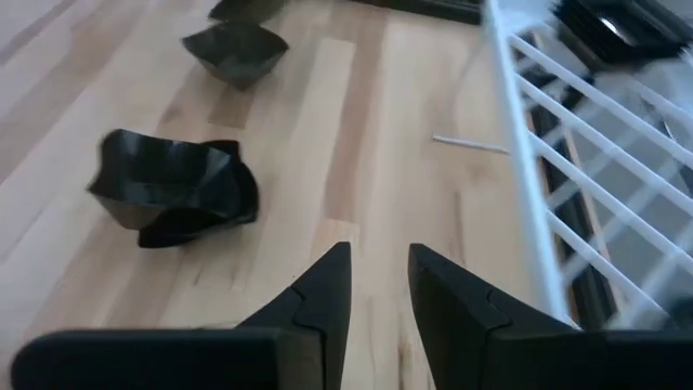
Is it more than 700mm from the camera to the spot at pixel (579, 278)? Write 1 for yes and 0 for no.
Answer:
0
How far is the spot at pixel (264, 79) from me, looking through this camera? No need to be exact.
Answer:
Approx. 405mm
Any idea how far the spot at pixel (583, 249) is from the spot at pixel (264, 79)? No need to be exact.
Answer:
Approx. 358mm
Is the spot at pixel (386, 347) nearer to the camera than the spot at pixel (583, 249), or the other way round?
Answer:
The spot at pixel (583, 249)
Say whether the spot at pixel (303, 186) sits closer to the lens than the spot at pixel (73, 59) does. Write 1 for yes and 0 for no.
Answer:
1
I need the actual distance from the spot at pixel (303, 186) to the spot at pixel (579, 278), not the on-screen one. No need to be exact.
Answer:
Approx. 255mm
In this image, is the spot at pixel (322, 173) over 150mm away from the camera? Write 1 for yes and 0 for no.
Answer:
1
